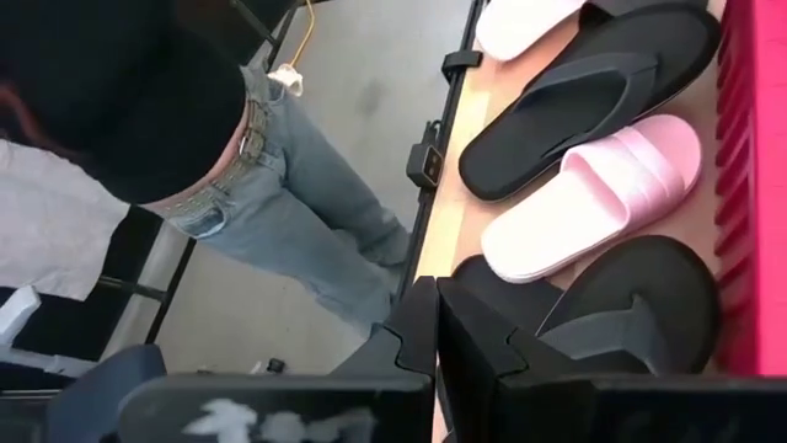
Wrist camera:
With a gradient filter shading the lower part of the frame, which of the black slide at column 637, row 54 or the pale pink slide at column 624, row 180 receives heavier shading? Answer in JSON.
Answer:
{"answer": "the pale pink slide"}
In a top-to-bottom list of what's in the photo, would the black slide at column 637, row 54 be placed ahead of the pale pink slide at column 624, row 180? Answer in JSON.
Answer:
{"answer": "yes"}
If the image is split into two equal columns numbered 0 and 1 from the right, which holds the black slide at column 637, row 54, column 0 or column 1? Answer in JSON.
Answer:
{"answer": "column 0"}
